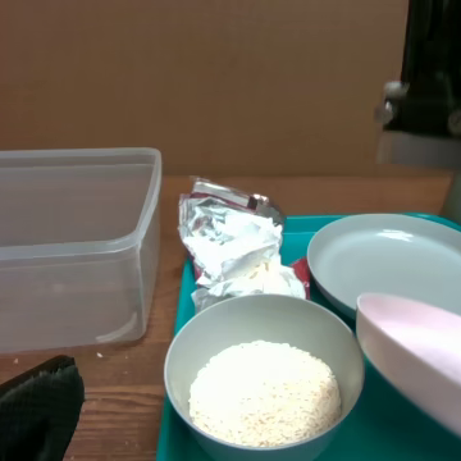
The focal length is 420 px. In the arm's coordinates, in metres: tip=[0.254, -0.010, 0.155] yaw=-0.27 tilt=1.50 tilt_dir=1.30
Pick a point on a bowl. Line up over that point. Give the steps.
Bowl: at (269, 318)
Where the gripper would land: below the picture
Offset right in the picture ≈ -0.003 m
Offset up in the picture ≈ 0.165 m
Picture right, in the arm's axes = (cos(yaw), sin(yaw)) = (cos(-0.27), sin(-0.27)) = (0.964, -0.267)
Picture up, in the arm's axes = (-sin(yaw), cos(yaw)) = (0.267, 0.964)
Move = offset right × picture right + offset up × picture up = -0.003 × (0.964, -0.267) + 0.165 × (0.267, 0.964) = (0.041, 0.160) m
Goal = tip + move = (0.254, -0.010) + (0.041, 0.160) = (0.295, 0.150) m
Distance to move = √(0.041² + 0.160²) = 0.165 m
Lined up already (within 0.02 m)? 0.165 ≥ 0.02, so no
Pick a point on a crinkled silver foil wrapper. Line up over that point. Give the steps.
Crinkled silver foil wrapper: at (232, 222)
Where the gripper would land: below the picture
Offset right in the picture ≈ -0.042 m
Offset up in the picture ≈ 0.275 m
Picture right, in the arm's axes = (cos(yaw), sin(yaw)) = (cos(-0.27), sin(-0.27)) = (0.964, -0.267)
Picture up, in the arm's axes = (-sin(yaw), cos(yaw)) = (0.267, 0.964)
Move = offset right × picture right + offset up × picture up = -0.042 × (0.964, -0.267) + 0.275 × (0.267, 0.964) = (0.033, 0.276) m
Goal = tip + move = (0.254, -0.010) + (0.033, 0.276) = (0.287, 0.266) m
Distance to move = √(0.033² + 0.276²) = 0.278 m
Lined up already (within 0.02 m)? 0.278 ≥ 0.02, so no
